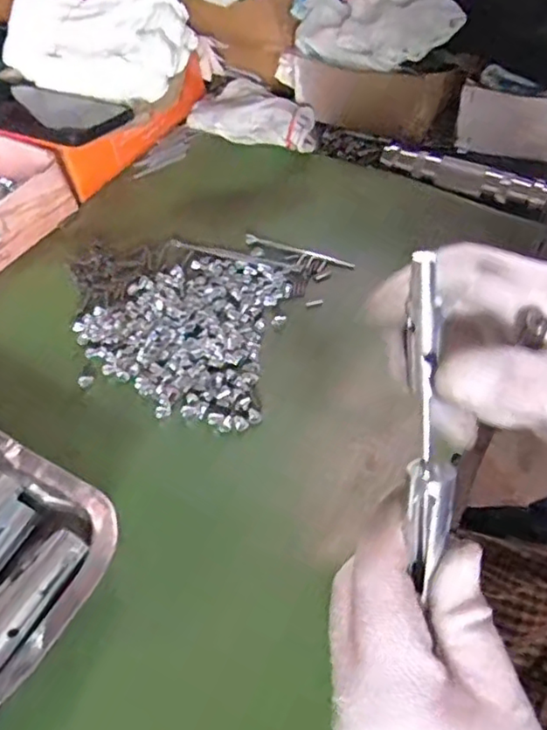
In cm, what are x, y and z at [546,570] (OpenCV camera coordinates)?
(19.7, 14.7, 45.6)

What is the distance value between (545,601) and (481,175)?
319mm

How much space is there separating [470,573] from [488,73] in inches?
16.55

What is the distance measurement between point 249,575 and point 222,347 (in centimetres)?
14.4

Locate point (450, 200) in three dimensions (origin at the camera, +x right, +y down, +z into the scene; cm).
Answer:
(14.5, -13.5, 50.0)

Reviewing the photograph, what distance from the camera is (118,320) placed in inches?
17.49

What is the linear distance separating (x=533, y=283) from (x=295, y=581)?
0.22 meters

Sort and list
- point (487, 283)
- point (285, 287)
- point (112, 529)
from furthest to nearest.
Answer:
point (285, 287)
point (112, 529)
point (487, 283)

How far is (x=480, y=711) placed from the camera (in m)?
0.21

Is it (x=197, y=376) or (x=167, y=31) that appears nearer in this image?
(x=197, y=376)

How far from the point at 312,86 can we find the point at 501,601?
43.7 cm

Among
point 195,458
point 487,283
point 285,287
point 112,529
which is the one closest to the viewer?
point 487,283

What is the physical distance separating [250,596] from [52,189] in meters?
0.33

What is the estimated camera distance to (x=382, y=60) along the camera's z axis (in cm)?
50.2

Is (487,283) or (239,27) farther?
(239,27)

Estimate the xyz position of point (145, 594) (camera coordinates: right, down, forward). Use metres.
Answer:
(-0.070, 0.125, 0.360)

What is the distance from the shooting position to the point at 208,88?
2.008ft

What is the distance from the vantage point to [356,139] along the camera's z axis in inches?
22.01

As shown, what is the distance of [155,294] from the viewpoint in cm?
45.7

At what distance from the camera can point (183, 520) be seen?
1.237ft

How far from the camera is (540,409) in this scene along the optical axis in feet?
0.70

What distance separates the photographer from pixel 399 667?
211mm

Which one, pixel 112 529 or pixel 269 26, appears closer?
pixel 112 529
